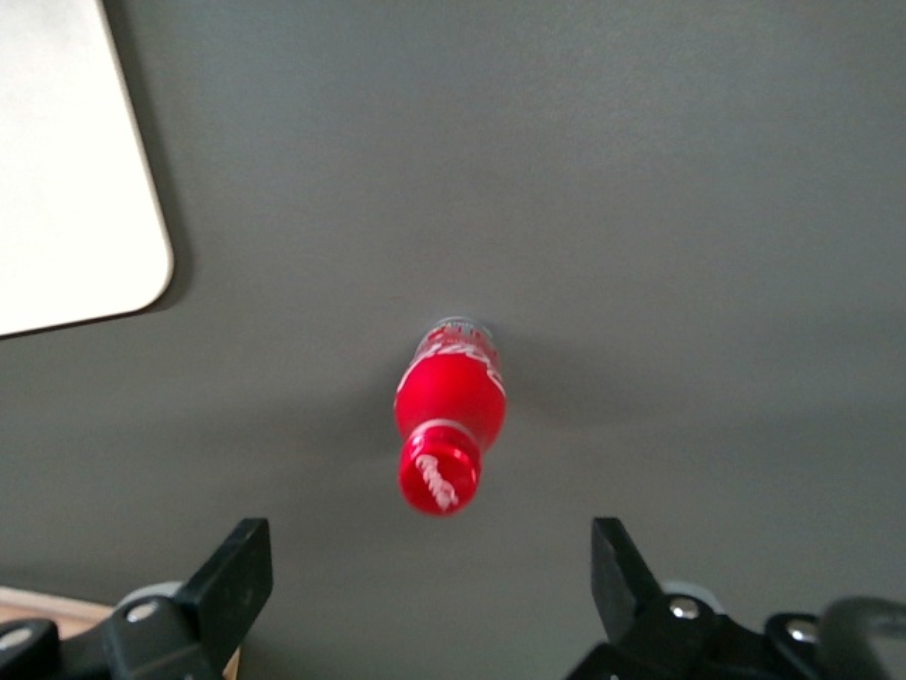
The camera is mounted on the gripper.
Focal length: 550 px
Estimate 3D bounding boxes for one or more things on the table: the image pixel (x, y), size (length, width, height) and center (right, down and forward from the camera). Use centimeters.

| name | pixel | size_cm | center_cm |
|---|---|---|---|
| red coca-cola bottle | [450, 404] | [4.2, 3.2, 18.3] | [0.0, 1.7, 25.2] |

